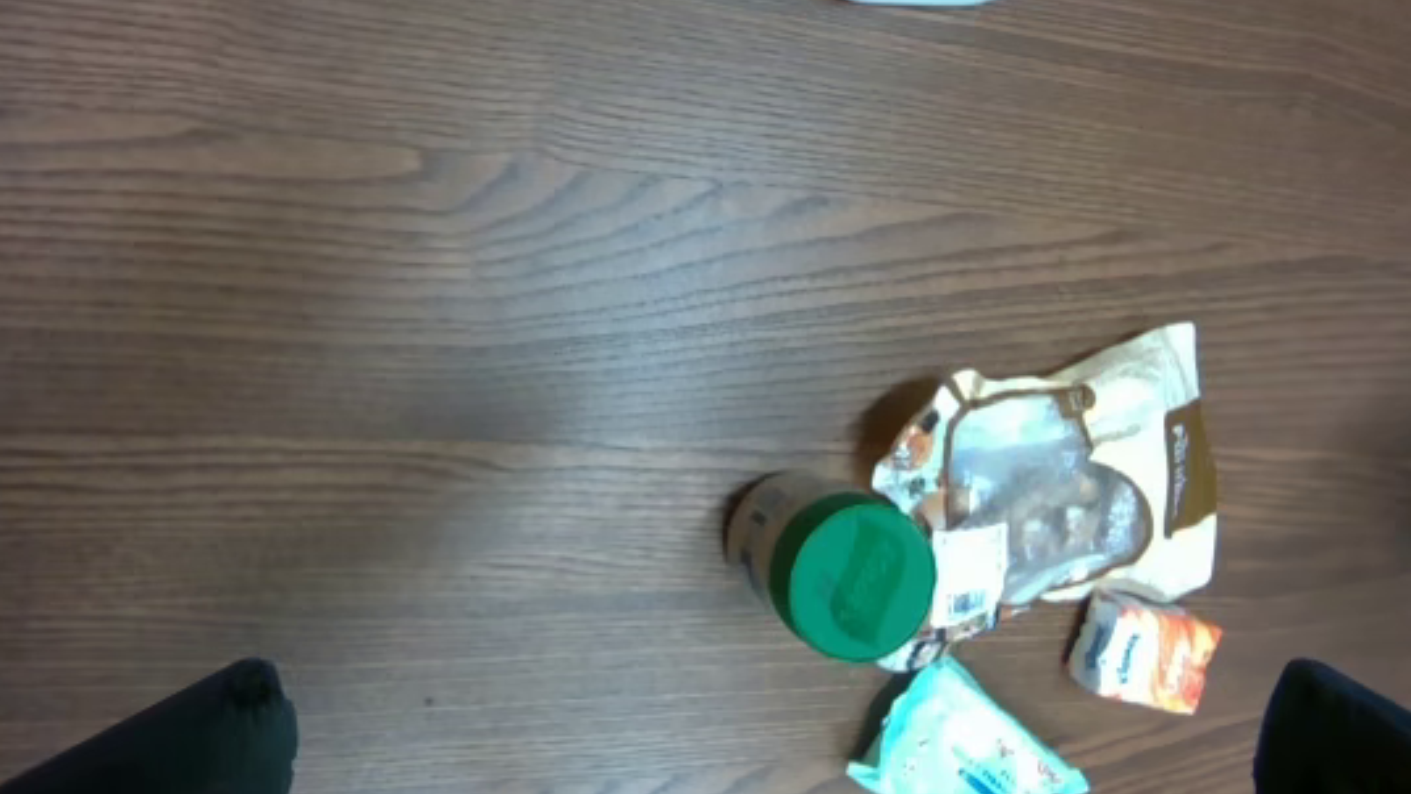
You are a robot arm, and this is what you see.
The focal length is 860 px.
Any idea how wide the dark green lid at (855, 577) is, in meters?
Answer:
The dark green lid at (855, 577) has a width of 0.068 m.
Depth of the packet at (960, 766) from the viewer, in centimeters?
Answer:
In camera coordinates, the packet at (960, 766) has a depth of 43.5 cm.
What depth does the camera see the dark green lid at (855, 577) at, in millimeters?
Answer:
Along the camera's viewing axis, the dark green lid at (855, 577) is 338 mm out.
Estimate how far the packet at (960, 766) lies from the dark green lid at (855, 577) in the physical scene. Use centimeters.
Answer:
The segment joining the dark green lid at (855, 577) and the packet at (960, 766) has a length of 16.6 cm.
